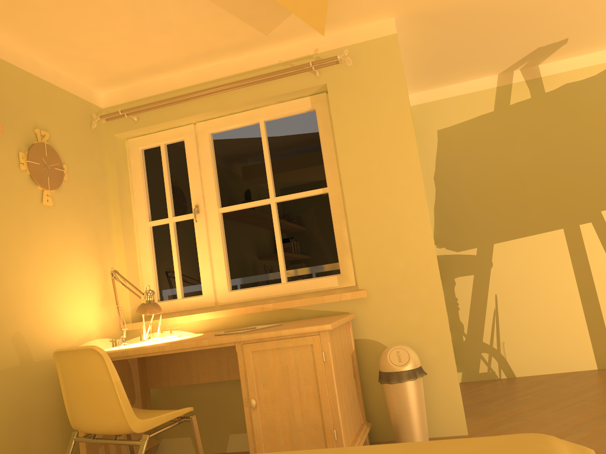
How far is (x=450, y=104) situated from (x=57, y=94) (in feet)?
9.74

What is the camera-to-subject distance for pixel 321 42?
3207 millimetres

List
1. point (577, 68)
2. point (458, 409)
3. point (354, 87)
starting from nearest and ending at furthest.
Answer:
point (458, 409)
point (354, 87)
point (577, 68)

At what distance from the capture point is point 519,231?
163 inches

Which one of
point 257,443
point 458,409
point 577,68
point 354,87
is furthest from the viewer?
point 577,68

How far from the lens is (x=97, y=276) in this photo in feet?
10.5

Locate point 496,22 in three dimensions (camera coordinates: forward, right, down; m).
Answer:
(3.37, 1.24, -1.31)

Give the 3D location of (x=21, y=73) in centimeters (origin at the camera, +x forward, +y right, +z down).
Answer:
(286, -154, -84)

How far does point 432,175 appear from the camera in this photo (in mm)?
4345

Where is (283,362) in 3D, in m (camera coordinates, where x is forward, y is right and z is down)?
(2.40, -0.09, 0.62)

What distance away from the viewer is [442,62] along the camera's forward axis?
153 inches

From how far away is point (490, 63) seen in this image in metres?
4.03

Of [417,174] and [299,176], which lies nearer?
[417,174]

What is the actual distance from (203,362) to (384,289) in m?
1.17

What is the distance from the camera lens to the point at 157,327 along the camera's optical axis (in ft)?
10.3

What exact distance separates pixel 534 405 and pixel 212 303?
82.1 inches

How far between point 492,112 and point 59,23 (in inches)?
126

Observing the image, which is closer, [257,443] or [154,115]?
[257,443]

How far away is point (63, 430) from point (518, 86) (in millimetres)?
3995

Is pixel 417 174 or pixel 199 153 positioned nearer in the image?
pixel 417 174

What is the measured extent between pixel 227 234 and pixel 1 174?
133 centimetres

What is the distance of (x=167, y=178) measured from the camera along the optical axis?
11.6 ft

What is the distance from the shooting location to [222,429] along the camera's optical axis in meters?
3.15
